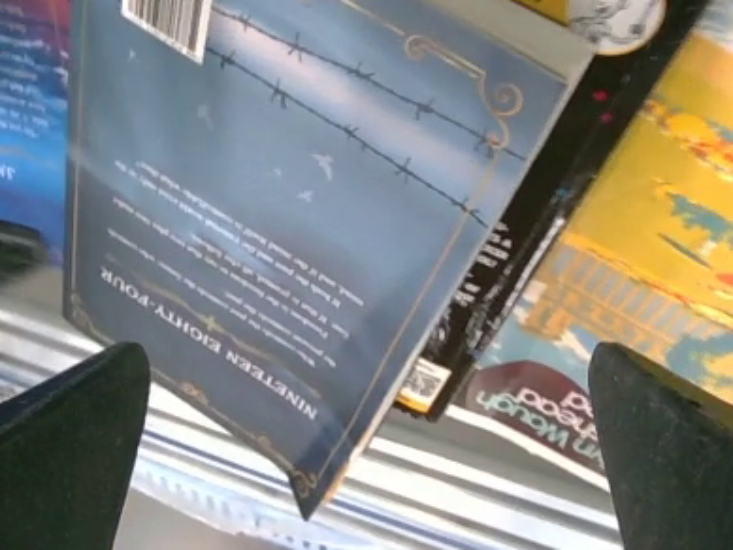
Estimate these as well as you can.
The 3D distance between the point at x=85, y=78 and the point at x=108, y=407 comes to 5.9 inches.
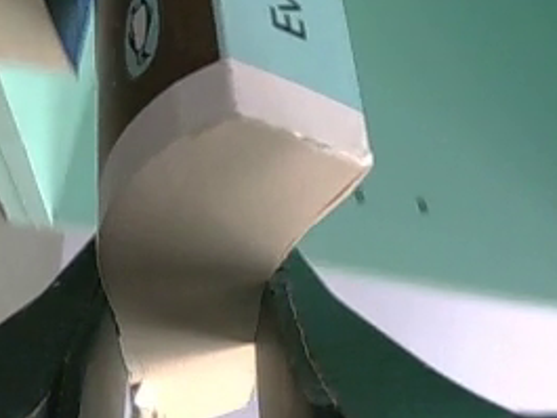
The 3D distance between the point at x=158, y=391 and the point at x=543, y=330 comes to 25.7 inches.
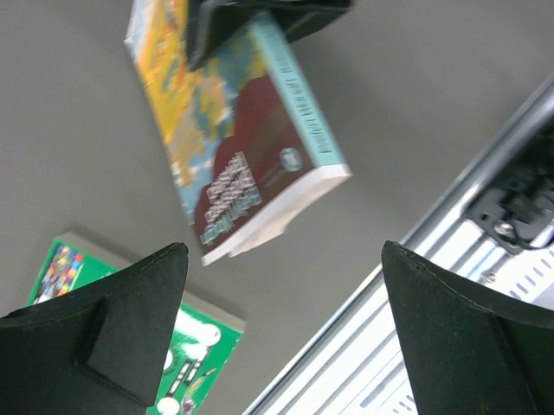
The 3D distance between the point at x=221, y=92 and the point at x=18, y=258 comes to 11.8 inches.
